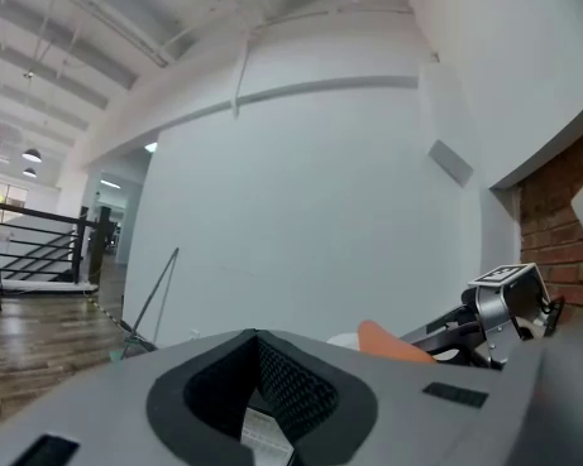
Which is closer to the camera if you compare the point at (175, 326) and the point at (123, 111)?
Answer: The point at (175, 326)
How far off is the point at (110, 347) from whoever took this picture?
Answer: 36.8 inches
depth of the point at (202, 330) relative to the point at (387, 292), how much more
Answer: 8.5 inches
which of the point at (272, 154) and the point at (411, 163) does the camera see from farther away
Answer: The point at (272, 154)
